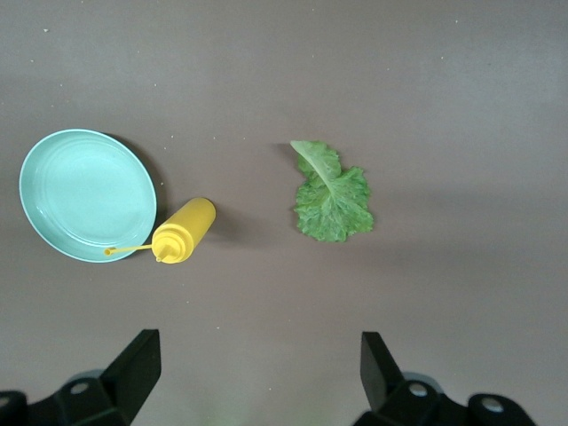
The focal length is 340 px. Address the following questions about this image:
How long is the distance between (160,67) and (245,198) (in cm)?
21.4

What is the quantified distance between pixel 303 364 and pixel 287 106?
42.7cm

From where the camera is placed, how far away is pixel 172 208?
521 mm

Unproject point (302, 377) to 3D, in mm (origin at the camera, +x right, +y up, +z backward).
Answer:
(28, -287, -602)

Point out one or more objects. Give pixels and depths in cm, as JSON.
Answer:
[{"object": "lettuce", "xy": [330, 196], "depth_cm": 49.7}]

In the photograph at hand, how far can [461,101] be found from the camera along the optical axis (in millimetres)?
472

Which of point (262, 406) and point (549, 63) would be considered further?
point (262, 406)

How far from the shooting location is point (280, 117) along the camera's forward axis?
48.1 cm

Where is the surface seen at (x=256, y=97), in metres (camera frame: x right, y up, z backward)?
(-0.042, 0.162, -0.474)

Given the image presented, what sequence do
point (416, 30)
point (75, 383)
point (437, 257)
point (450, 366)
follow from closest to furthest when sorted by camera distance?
point (75, 383), point (416, 30), point (437, 257), point (450, 366)

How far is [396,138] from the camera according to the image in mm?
487

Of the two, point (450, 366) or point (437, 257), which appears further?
point (450, 366)

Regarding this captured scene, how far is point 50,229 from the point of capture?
0.518 meters

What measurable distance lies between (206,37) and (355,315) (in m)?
0.472

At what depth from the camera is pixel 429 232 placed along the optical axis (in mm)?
524

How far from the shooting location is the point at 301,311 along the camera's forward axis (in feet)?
1.854

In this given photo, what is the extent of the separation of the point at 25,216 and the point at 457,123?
66.2 cm

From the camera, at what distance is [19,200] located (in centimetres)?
52.3
